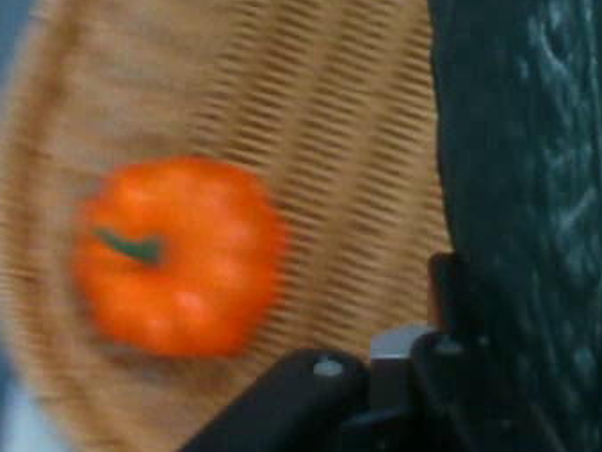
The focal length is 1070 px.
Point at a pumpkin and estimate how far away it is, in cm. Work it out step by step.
Pixel: (178, 257)
Edge pixels: (75, 249), (282, 265)
Apparent span = sqrt((282 - 75)^2 + (265 - 249)^2) = 208 px
Physical span: about 8.2 cm
Depth = focal length * physical span / apparent span = 1070 * 8.2 / 208 = 42.2 cm
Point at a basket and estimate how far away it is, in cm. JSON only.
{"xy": [266, 15], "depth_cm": 47.6}
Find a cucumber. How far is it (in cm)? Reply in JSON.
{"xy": [533, 86], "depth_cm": 15.2}
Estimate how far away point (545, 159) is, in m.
0.152
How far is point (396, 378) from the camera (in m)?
0.140
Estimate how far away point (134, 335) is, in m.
0.417
